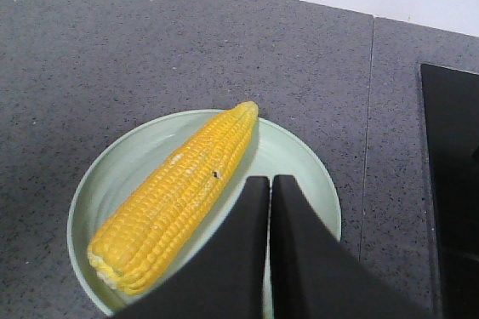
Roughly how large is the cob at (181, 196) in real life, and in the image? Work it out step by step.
Actual size ≈ 17.0 cm
Edge pixels: (103, 280), (256, 117)
Apparent size = sqrt((256 - 103)^2 + (280 - 117)^2) = 224 px
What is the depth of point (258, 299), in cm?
6.4
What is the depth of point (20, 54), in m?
0.45
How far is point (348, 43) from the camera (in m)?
0.54
